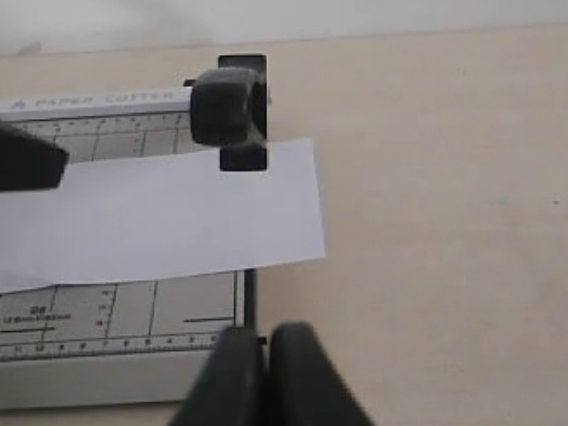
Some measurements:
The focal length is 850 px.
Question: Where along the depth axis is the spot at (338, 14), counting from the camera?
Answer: 679 mm.

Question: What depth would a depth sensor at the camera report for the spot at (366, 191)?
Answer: 534 mm.

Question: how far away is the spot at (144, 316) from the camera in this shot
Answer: 412 mm.

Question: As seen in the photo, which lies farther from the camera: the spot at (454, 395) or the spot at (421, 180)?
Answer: The spot at (421, 180).

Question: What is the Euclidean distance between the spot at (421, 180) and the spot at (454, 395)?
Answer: 166 mm.

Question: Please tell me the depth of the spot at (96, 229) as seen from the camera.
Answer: 464 mm.

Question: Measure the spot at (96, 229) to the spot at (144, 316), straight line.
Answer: 74 mm.

